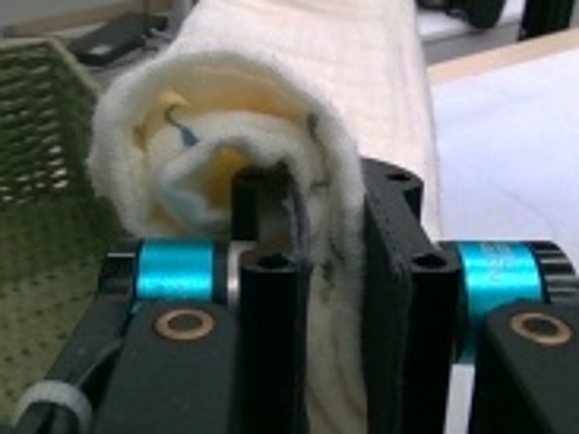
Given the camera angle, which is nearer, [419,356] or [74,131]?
[419,356]

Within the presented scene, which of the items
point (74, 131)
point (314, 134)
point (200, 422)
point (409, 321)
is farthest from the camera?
point (74, 131)

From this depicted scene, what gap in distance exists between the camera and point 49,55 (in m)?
0.427

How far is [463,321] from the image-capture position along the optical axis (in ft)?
0.272

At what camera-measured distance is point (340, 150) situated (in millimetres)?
104

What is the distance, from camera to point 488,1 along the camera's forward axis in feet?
8.097

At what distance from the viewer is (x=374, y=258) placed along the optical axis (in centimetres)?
9.1

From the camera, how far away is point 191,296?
8.6 centimetres

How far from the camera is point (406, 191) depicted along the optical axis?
10.3 cm

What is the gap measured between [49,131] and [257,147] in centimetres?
38.2

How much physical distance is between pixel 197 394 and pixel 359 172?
0.168 feet

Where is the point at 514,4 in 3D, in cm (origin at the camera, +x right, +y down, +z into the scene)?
(85.1, -80.8, 261.7)

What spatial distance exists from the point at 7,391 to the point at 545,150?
430mm

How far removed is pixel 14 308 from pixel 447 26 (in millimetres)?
2363

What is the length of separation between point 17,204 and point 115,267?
405 millimetres

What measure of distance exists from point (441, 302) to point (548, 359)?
1.5 centimetres

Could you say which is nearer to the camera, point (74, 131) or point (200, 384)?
point (200, 384)

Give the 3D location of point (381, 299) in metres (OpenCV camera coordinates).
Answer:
(0.011, 0.010, 0.088)

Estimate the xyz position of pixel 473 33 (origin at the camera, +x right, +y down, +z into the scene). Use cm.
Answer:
(65.6, -66.1, 247.2)

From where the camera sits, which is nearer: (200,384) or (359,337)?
(200,384)

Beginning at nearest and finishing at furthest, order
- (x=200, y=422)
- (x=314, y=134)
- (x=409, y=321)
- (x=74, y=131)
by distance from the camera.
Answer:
(x=200, y=422), (x=409, y=321), (x=314, y=134), (x=74, y=131)

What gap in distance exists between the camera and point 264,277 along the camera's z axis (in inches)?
3.19

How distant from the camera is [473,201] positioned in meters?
0.496
